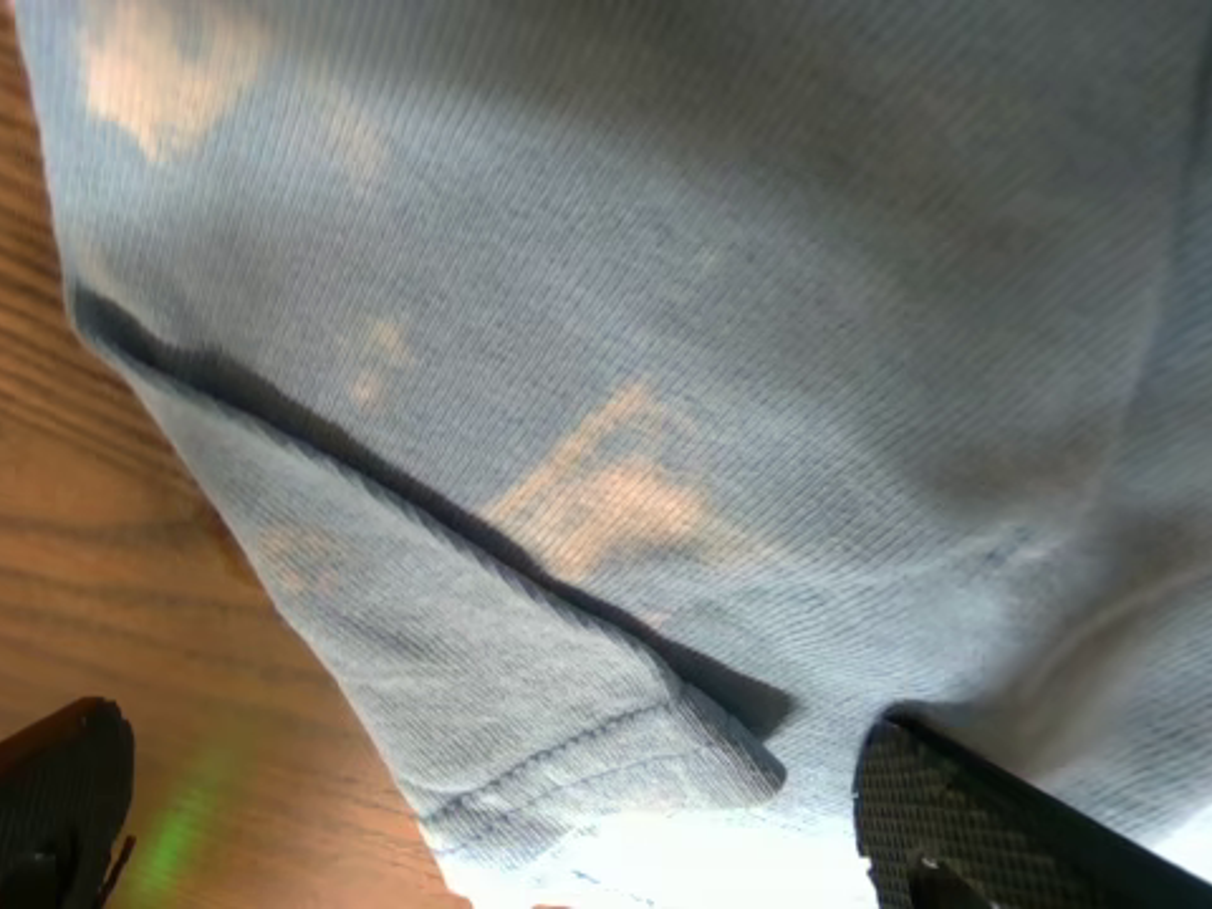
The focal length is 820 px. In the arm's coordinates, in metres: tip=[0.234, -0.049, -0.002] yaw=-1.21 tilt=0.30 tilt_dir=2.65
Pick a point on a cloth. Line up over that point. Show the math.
Cloth: at (705, 339)
Spot straight below the gripper: (515, 674)
Offset right in the picture ~ 0.016 m
Offset up in the picture ~ 0.051 m
Picture right, in the arm's axes = (cos(yaw), sin(yaw)) = (cos(-1.21), sin(-1.21)) = (0.353, -0.936)
Picture up, in the arm's axes = (-sin(yaw), cos(yaw)) = (0.936, 0.353)
Move = offset right * picture right + offset up * picture up = 0.016 * (0.353, -0.936) + 0.051 * (0.936, 0.353) = (0.053, 0.003) m
Target = tip + move = (0.234, -0.049) + (0.053, 0.003) = (0.287, -0.046) m
Distance to move = sqrt(0.053**2 + 0.003**2) = 0.053 m
Lined up already (within 0.02 m)? 0.053 >= 0.02, so no
